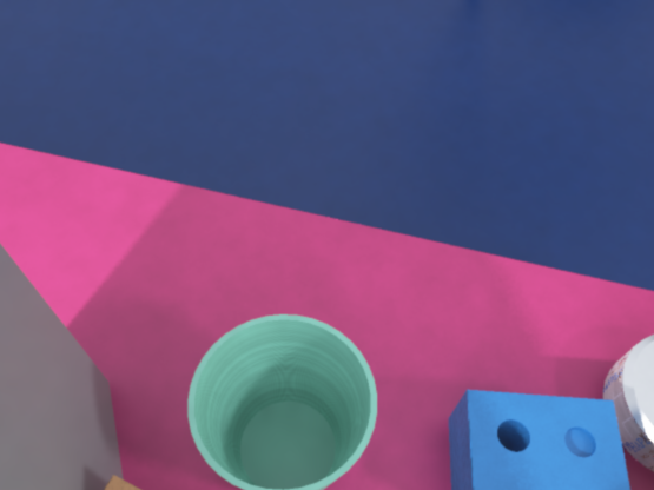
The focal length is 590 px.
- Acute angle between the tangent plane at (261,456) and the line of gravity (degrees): 90
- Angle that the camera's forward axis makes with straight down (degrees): 35
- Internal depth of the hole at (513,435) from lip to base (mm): 33
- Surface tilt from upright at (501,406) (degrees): 90
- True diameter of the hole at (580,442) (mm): 16
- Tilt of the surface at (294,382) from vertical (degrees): 9
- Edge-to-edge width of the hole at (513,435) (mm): 17
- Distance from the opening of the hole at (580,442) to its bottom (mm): 4
